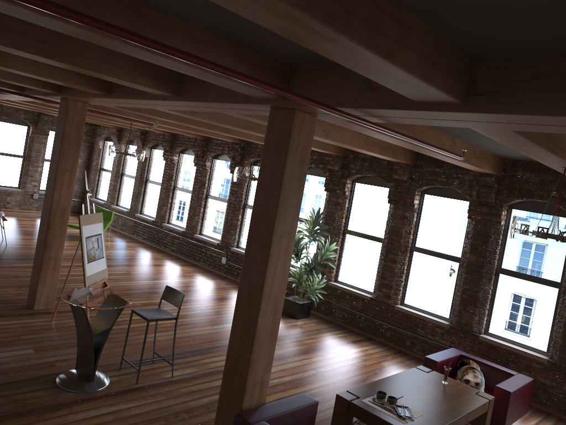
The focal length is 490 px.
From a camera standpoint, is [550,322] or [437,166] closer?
[550,322]

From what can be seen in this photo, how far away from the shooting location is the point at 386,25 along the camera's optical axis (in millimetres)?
2182

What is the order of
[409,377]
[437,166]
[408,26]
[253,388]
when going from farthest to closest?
[437,166], [409,377], [253,388], [408,26]

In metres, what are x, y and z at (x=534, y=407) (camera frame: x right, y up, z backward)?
(3.49, -3.01, -6.80)

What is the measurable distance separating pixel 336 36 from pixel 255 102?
2.16 metres

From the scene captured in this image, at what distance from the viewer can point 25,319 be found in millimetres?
6653

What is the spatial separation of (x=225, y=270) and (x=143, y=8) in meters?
9.11

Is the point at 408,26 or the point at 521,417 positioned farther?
the point at 521,417

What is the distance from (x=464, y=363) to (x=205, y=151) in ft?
26.7

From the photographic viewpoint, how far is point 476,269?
7.58 m

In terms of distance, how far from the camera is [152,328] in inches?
282

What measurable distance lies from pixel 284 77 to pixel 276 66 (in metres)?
0.12

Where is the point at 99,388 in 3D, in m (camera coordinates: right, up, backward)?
(-1.91, -2.07, -5.09)

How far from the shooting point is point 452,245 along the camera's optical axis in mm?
8074

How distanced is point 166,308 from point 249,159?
4232 millimetres

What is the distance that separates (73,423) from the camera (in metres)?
4.43

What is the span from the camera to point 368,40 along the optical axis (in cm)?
211

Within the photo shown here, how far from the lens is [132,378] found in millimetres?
5506

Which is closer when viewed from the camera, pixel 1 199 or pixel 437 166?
pixel 437 166

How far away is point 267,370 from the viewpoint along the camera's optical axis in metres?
4.20

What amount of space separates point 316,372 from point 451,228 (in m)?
3.33

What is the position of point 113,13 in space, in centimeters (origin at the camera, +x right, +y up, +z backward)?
(-96, 100, -278)

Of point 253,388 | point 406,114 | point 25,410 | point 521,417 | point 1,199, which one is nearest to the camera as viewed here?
point 406,114
